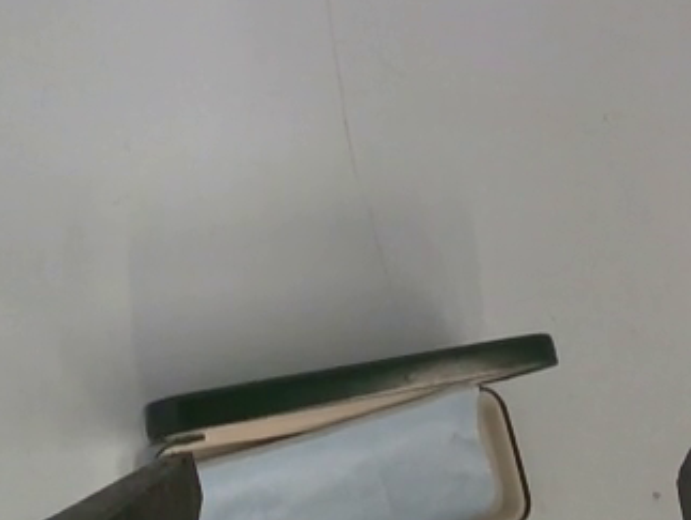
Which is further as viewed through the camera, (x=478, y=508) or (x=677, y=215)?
(x=677, y=215)

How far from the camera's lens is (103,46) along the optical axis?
0.426m

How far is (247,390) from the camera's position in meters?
0.294

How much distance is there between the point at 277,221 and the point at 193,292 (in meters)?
0.054

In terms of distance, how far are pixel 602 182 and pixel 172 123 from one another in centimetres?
23.1

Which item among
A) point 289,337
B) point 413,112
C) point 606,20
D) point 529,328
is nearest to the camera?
point 289,337

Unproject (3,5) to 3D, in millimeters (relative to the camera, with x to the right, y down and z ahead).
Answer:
(-156, -116, 421)

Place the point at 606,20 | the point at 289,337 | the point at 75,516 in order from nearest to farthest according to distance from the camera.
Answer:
the point at 75,516 → the point at 289,337 → the point at 606,20

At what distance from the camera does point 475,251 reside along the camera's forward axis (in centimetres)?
43.0

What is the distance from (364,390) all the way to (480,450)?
10.9 cm

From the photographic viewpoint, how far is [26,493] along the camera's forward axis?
345 mm

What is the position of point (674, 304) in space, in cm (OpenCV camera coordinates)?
(18.3, 2.4, 44.6)

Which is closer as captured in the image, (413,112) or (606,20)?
(413,112)

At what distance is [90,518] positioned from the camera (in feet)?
0.362

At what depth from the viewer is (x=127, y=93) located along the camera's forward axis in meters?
0.419

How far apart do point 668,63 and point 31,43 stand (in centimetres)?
35.3

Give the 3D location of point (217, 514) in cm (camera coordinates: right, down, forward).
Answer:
(-5.5, 10.9, 35.6)

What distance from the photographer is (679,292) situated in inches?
17.69

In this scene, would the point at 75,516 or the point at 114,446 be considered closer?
the point at 75,516

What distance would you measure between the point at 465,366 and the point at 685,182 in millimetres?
241

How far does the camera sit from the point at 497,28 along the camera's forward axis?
1.590ft

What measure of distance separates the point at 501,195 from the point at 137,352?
0.662 feet

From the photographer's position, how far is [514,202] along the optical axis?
1.464 ft
